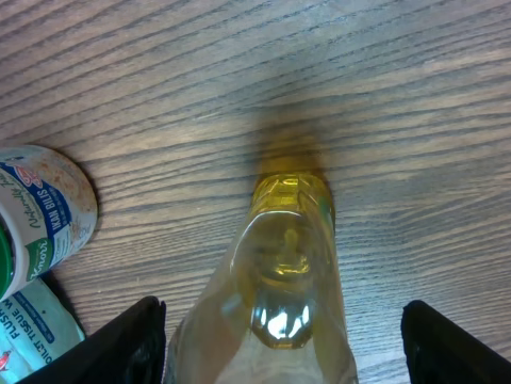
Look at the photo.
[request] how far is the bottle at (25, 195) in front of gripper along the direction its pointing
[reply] approximately 2.5 inches
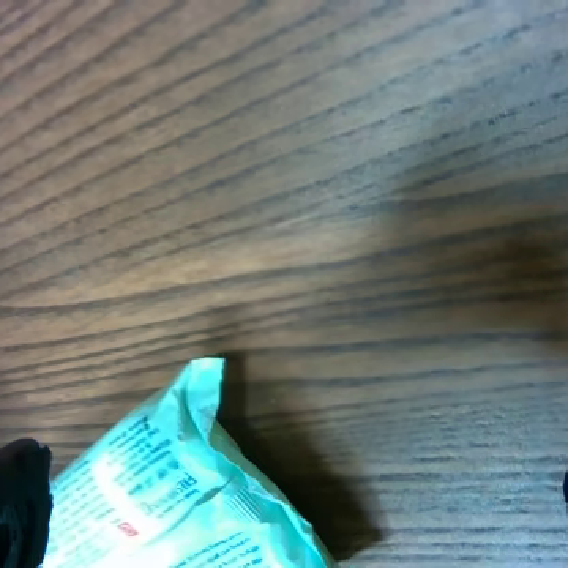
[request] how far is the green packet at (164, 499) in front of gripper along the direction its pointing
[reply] approximately 0.9 inches
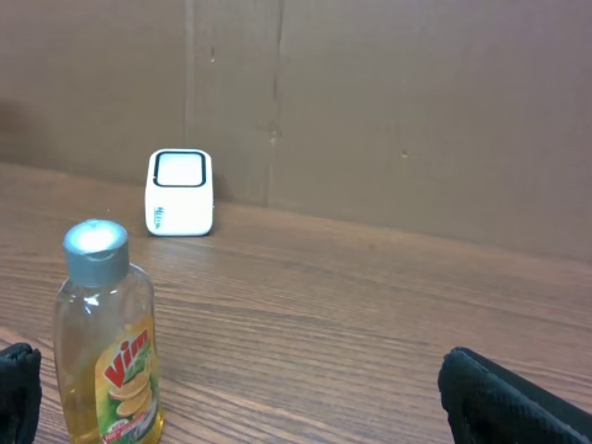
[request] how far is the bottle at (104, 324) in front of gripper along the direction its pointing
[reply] approximately 3.9 inches
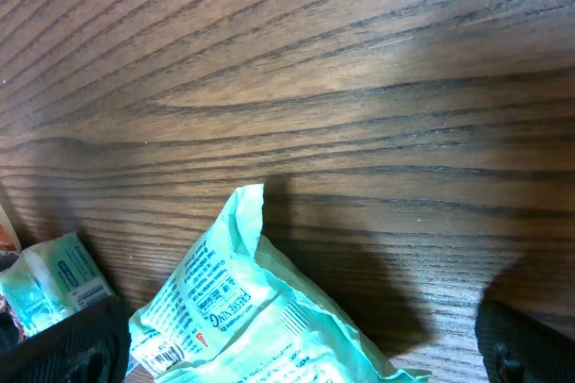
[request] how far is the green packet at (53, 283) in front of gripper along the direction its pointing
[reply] approximately 2.2 inches
